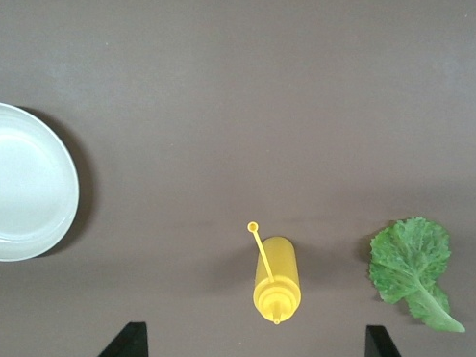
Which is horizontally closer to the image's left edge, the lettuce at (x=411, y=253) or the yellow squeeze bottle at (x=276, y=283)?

the yellow squeeze bottle

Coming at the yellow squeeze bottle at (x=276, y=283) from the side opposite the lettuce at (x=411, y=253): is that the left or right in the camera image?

left

